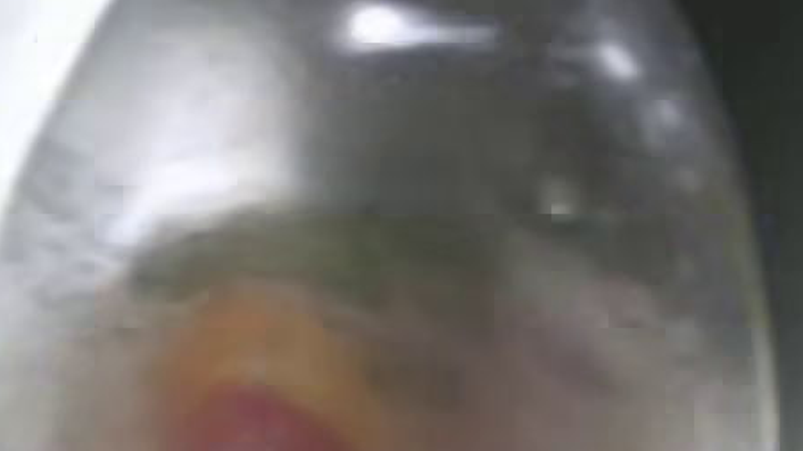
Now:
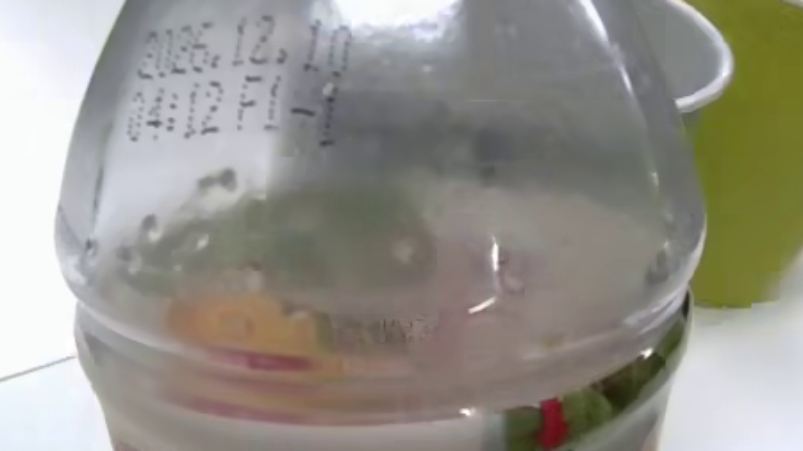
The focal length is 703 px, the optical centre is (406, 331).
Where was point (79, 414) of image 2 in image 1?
out of view
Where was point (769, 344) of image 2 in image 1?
out of view
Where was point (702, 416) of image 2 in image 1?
out of view
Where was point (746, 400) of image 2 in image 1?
out of view
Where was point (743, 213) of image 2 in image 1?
out of view
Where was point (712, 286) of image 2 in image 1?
out of view
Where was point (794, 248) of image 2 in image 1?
out of view
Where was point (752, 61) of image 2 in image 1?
out of view
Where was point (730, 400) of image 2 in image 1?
out of view
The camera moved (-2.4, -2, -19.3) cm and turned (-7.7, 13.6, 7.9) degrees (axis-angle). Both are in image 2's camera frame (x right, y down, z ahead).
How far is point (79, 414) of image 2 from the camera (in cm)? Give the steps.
In image 1: out of view, so can't triangulate
Depth by eye ≈ 39.3 cm
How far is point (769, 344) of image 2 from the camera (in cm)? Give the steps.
In image 1: out of view, so can't triangulate
Depth by eye ≈ 51.7 cm
